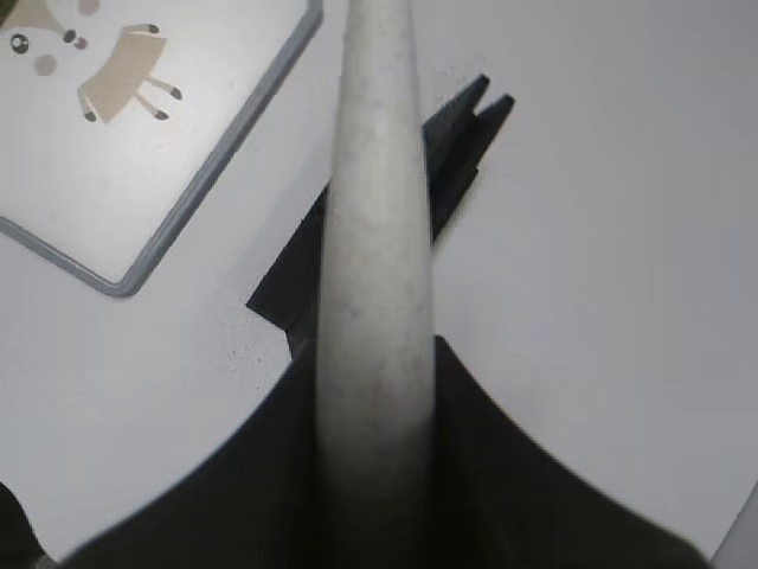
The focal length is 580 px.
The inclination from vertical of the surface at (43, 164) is 90 deg.
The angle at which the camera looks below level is 79 deg.
